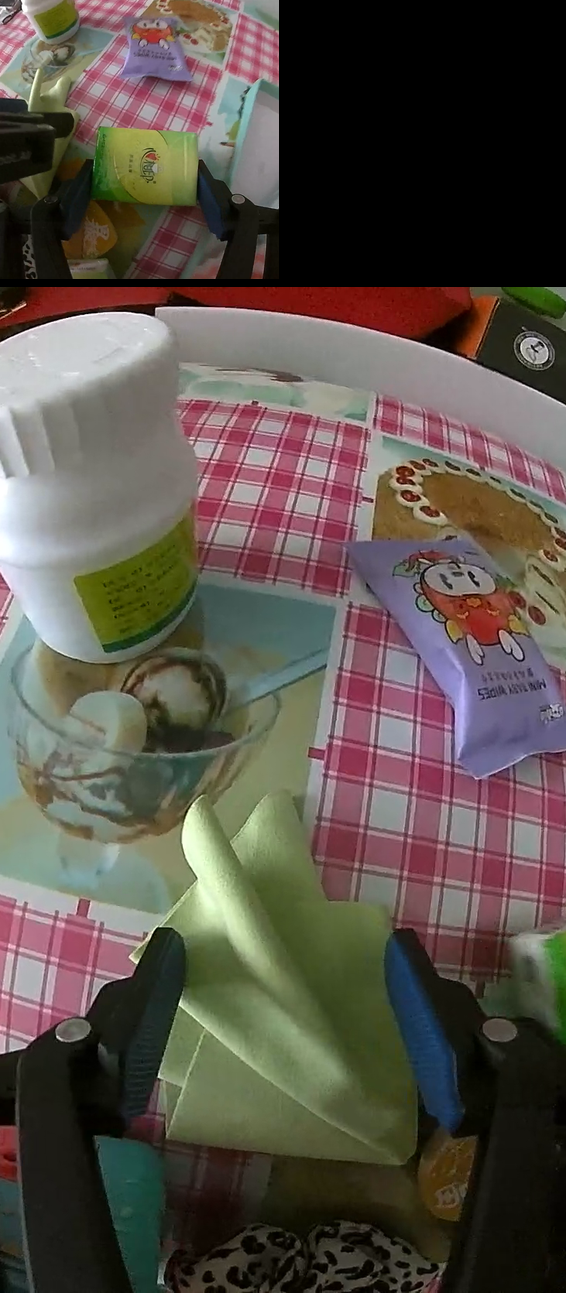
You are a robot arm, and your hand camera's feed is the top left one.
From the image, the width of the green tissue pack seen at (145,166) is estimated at 6.0 cm.
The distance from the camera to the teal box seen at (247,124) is 11.3 cm.
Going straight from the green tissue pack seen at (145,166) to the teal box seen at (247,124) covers 7.5 cm.
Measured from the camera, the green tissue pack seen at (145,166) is 10.1 cm away.
